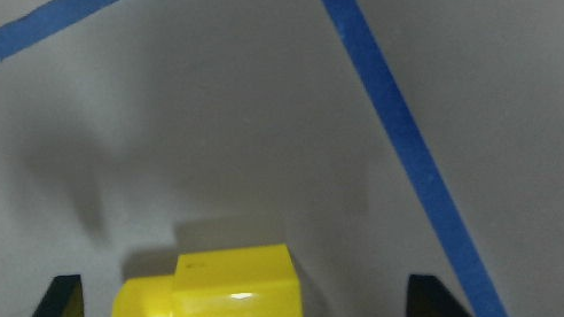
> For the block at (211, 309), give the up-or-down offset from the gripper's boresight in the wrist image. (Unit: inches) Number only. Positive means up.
-0.2
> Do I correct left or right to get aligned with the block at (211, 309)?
left
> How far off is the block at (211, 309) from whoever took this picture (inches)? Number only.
6.2
